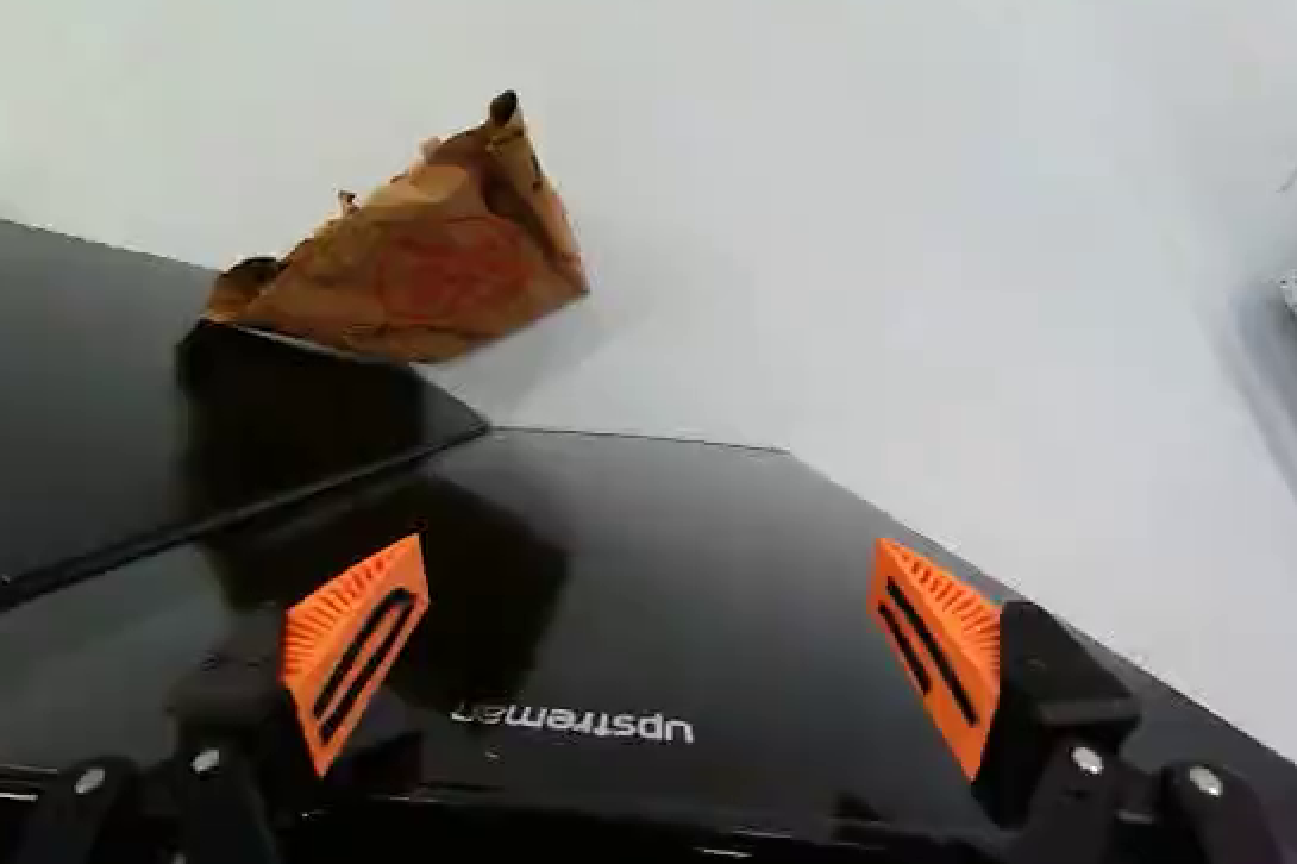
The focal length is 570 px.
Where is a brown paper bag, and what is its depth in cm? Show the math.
Pixel: (431, 267)
Endpoints: (279, 332), (553, 189)
Size in the image = √((553 - 279)² + (332 - 189)²) = 309 px
True size ≈ 34.8 cm
Distance = focal length × true size / size in the image = 570 × 34.8 / 309 = 64.2 cm
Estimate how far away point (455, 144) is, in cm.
57.9
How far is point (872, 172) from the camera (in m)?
0.881
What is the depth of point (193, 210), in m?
0.910
